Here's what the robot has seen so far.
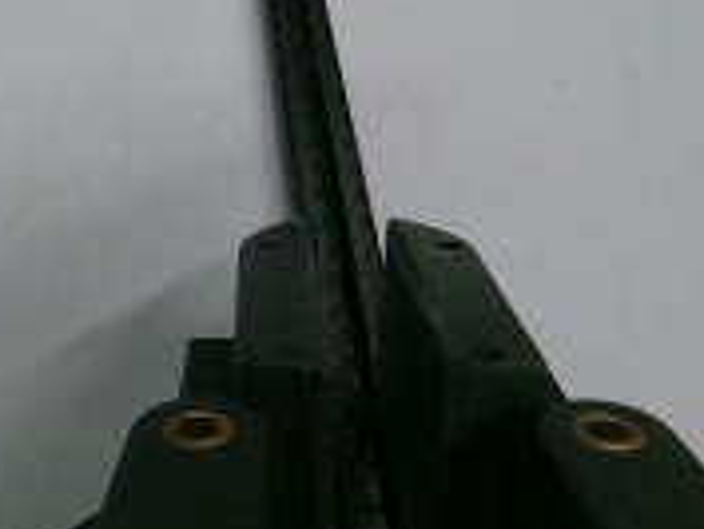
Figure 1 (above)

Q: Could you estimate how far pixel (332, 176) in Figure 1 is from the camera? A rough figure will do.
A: It's about 14 centimetres away.
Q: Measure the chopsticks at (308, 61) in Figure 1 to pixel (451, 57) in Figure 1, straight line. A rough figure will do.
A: Looks like 3 centimetres.
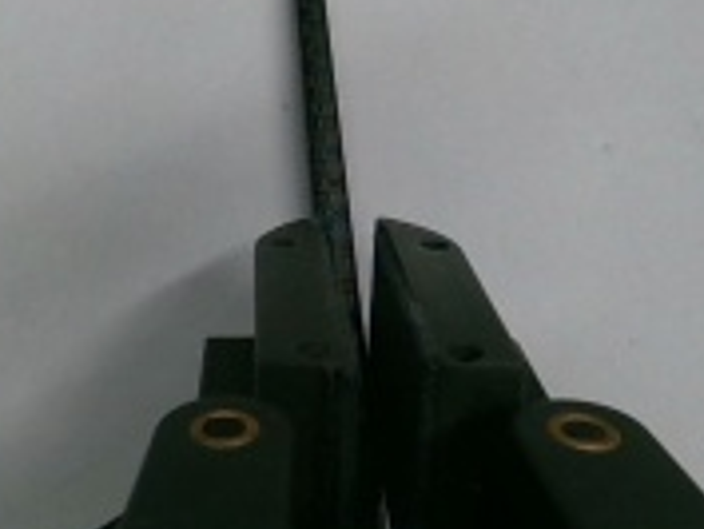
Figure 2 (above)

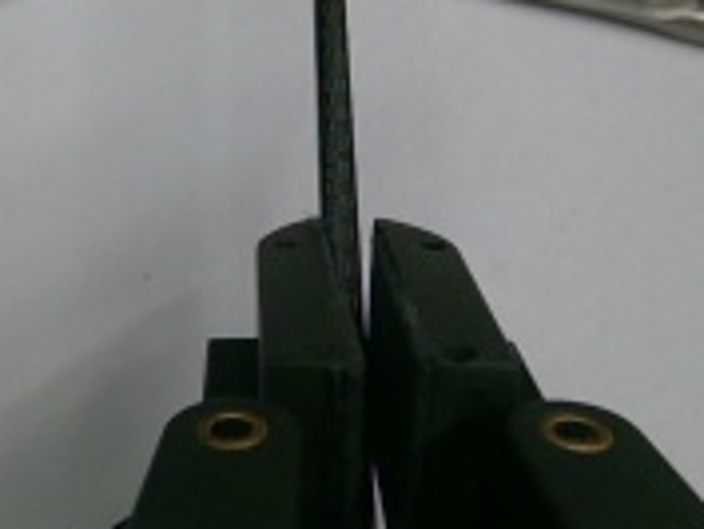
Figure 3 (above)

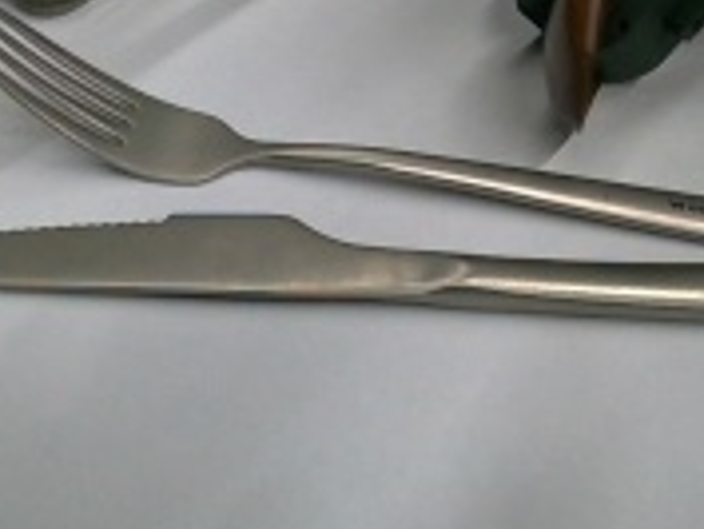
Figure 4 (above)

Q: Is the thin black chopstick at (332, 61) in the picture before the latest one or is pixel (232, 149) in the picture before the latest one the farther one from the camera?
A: Pixel (232, 149) in the picture before the latest one is deeper.
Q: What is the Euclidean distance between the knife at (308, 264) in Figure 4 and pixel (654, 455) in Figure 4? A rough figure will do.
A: Straight line: 7 centimetres.
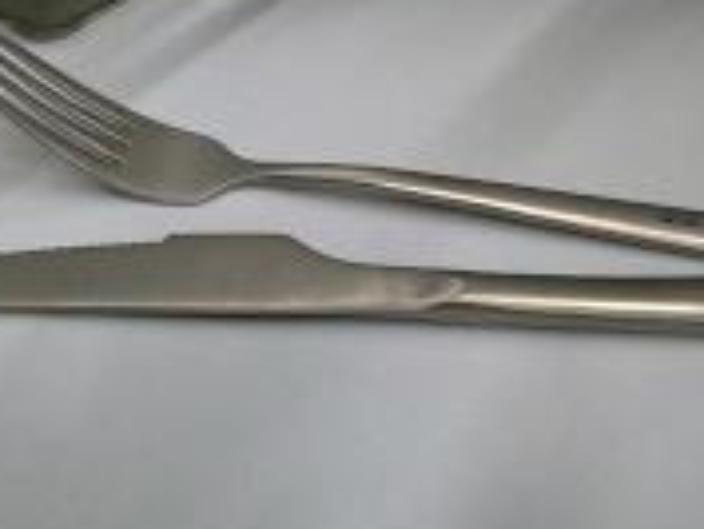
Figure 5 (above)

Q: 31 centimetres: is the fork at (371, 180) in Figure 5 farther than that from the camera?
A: No.
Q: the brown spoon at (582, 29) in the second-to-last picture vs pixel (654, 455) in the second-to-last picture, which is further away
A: That would be the brown spoon at (582, 29) in the second-to-last picture.
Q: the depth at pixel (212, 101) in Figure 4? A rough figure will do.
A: It's roughly 20 centimetres from the lens.
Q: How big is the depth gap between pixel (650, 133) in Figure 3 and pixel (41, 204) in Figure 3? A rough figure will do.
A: Roughly 4 centimetres.
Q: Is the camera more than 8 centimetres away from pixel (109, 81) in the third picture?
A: Yes.
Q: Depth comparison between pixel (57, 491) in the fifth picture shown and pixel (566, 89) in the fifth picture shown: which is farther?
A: Pixel (566, 89) in the fifth picture shown, it's more distant.
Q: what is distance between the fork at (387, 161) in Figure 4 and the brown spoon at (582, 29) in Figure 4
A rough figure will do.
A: Roughly 5 centimetres.
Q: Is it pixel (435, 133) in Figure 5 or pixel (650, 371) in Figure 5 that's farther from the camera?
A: Pixel (435, 133) in Figure 5.
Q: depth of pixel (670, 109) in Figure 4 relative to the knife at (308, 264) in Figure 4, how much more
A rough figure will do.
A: Something like 5 centimetres.
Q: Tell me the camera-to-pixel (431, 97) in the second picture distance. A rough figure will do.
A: Approximately 14 centimetres.
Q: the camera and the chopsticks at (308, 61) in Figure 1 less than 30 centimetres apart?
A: Yes.
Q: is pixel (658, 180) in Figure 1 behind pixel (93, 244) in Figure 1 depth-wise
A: Yes.
